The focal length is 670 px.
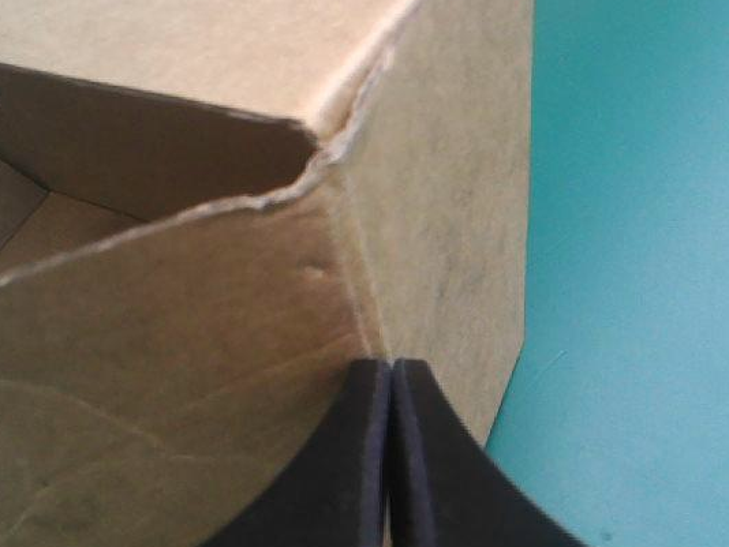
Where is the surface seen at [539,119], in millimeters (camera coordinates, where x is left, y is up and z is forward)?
(-89, 79, 338)

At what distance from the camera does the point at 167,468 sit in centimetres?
12.6

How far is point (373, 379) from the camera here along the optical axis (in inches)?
4.27

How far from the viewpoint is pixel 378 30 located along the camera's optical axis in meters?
0.10

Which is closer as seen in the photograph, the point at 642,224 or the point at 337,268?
the point at 337,268

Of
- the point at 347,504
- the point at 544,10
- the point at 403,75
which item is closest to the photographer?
the point at 347,504

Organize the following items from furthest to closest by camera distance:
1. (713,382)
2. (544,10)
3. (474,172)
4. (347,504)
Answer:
(544,10) → (713,382) → (474,172) → (347,504)

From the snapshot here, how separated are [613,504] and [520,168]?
12.7cm

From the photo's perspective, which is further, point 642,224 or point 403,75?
point 642,224

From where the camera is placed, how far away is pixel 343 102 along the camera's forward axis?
9.3 centimetres

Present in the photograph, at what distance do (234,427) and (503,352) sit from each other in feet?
0.47

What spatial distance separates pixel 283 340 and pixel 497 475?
4.1 cm

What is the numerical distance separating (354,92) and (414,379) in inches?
1.83

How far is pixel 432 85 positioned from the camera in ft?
0.37

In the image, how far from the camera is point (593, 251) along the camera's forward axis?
292mm

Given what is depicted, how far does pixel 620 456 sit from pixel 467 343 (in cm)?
10.0

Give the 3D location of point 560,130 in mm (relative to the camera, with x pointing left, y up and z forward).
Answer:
(-98, 72, 331)

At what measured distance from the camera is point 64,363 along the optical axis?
10.4 cm

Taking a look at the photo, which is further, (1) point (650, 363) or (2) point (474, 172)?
(1) point (650, 363)

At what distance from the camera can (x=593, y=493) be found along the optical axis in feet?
0.80

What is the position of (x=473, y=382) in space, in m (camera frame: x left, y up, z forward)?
(-0.033, -0.033, 0.207)

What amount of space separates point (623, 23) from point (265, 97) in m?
0.33

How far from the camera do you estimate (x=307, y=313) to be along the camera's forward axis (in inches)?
4.18
